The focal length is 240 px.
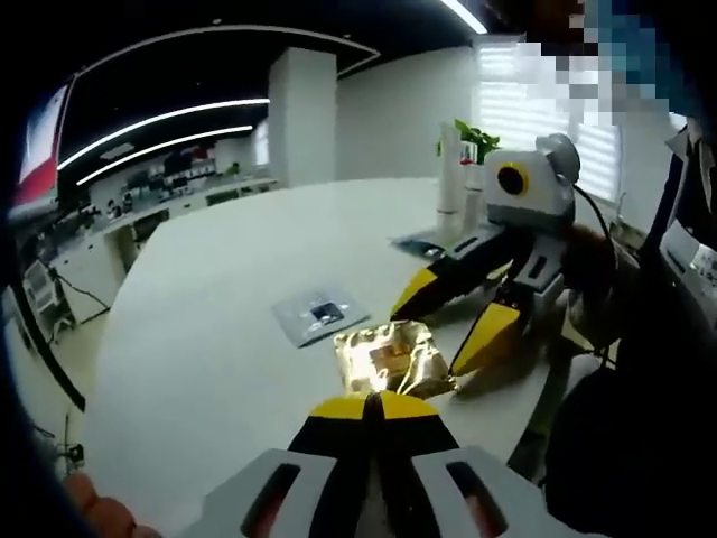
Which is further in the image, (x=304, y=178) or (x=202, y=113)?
(x=202, y=113)

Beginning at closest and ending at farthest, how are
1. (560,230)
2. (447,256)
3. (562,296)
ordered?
(560,230), (447,256), (562,296)

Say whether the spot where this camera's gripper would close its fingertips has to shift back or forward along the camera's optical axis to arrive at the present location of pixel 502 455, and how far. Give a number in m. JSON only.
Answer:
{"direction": "back", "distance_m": 0.041}

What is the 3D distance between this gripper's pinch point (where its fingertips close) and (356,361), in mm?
22

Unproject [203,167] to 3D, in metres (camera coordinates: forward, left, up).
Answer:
(3.933, 3.777, 2.636)

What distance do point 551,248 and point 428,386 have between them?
5.06 inches

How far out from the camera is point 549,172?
4.64 inches

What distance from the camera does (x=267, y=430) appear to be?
0.327 ft

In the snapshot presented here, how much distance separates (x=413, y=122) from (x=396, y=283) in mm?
3105

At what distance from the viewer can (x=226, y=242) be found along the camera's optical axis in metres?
0.368

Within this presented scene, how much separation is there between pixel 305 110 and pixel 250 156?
128.60 inches

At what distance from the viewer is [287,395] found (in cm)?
12.3

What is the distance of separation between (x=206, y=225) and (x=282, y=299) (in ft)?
1.583

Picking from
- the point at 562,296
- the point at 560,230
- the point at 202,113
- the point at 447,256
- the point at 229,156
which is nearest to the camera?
the point at 560,230

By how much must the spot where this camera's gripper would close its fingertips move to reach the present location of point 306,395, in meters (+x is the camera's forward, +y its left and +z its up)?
(-0.001, 0.034, -0.014)

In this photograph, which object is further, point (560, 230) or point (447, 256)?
point (447, 256)

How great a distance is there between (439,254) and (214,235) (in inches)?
17.04

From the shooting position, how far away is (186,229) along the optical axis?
502mm

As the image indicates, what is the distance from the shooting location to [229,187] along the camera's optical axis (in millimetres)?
2105

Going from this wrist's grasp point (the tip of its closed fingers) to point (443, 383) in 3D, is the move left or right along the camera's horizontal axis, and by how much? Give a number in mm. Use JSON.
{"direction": "right", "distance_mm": 46}

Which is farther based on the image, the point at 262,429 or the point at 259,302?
the point at 259,302

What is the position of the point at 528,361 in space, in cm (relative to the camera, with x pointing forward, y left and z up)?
(13.8, -11.5, -5.6)

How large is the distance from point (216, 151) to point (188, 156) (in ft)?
3.409

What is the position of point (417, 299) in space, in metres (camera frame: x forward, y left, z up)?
(0.173, -0.035, -0.012)

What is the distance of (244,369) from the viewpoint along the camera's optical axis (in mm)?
136

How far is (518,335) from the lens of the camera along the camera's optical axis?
0.122m

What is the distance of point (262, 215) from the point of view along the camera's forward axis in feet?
1.760
